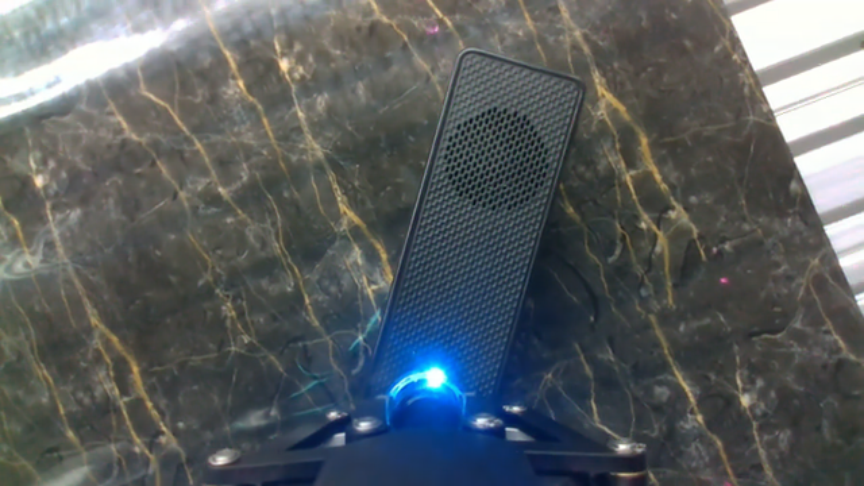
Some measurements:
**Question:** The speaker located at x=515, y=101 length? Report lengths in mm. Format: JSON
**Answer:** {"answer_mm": 134}

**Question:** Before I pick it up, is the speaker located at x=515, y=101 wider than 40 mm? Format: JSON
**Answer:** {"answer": true}

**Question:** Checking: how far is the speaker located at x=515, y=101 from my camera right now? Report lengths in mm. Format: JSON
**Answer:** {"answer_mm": 257}

